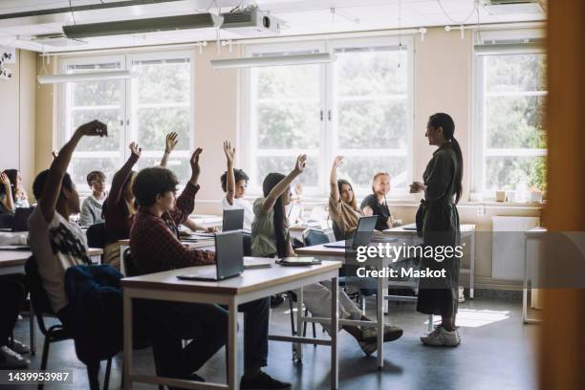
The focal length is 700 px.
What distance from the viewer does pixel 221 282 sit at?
111 inches

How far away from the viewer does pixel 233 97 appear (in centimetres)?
866

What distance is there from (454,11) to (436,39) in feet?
2.25

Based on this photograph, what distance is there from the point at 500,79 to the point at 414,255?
2796 millimetres

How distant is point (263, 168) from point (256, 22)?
9.53ft

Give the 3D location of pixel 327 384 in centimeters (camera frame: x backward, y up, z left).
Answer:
(-391, -106, -20)

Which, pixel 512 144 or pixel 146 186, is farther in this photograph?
pixel 512 144

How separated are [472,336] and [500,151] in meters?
2.97

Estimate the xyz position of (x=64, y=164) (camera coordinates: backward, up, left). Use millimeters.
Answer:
(-3139, 135, 1025)

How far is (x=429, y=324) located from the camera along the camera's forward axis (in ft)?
17.1

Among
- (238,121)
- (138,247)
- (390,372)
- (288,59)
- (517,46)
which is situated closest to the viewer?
(138,247)

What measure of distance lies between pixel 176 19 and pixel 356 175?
10.5 feet

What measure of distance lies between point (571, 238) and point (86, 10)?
272 inches

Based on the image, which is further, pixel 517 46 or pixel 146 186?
pixel 517 46

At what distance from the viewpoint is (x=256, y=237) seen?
469 centimetres

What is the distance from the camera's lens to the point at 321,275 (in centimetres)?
352

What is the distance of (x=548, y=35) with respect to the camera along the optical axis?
2.42 feet

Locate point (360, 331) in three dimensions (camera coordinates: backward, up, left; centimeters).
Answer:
(-454, -89, -44)

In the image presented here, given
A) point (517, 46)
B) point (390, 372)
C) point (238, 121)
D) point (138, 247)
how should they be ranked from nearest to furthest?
point (138, 247), point (390, 372), point (517, 46), point (238, 121)

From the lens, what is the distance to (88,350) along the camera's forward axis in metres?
2.95

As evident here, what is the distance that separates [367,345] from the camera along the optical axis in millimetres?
4551

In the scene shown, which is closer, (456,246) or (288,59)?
(456,246)

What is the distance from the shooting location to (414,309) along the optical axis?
656cm
